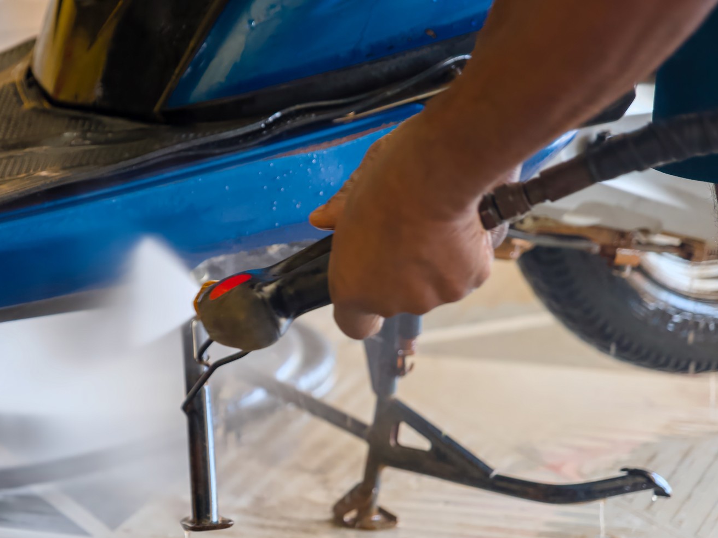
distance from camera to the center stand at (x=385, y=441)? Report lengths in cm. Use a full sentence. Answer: The distance from the camera to the center stand at (x=385, y=441) comes out to 106.0 cm.
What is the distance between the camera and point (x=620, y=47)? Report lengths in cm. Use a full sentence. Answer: The depth of point (x=620, y=47) is 58.0 cm.
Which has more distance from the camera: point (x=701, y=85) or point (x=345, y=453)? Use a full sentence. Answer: Of point (x=345, y=453) and point (x=701, y=85), the one farther from the camera is point (x=345, y=453).
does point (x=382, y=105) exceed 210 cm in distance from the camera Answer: No.
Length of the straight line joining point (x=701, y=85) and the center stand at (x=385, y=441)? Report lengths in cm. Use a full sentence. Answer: The estimated distance from the center stand at (x=385, y=441) to point (x=701, y=85) is 39.5 cm.
